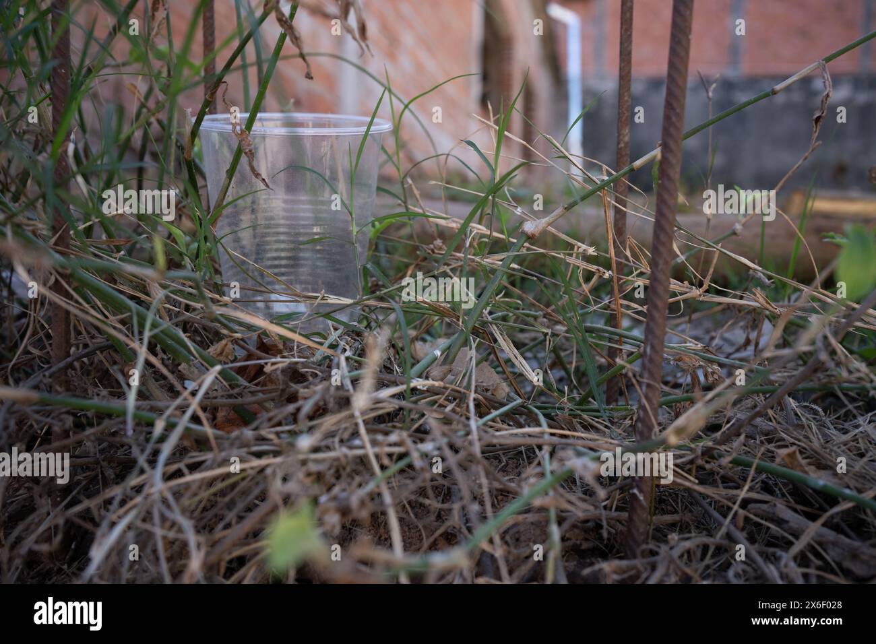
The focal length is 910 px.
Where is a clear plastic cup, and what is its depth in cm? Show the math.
Location: (294, 213)
Edge pixels: (294, 327), (296, 113)
Size in the image = sqrt((296 - 294)^2 + (327 - 113)^2) = 214 px
Actual size ≈ 8.2 cm
Depth = focal length * actual size / size in the image = 910 * 8.2 / 214 = 34.9 cm
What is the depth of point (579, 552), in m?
0.28
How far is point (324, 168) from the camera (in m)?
0.35
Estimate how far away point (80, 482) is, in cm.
28.6
